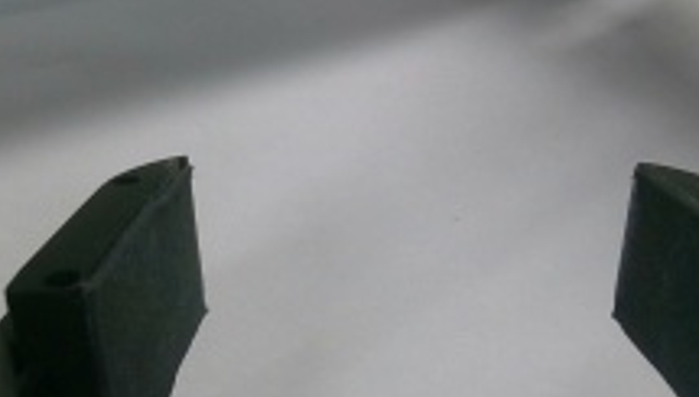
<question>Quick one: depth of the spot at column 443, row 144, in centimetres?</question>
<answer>22.0 centimetres</answer>
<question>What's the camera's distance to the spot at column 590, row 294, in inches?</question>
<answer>8.2 inches</answer>
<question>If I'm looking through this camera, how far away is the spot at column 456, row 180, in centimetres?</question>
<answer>21.4 centimetres</answer>
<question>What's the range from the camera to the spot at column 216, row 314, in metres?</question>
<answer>0.165 metres</answer>
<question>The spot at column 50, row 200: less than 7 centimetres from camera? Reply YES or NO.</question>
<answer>NO</answer>
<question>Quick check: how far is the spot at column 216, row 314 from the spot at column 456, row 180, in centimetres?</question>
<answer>8.7 centimetres</answer>
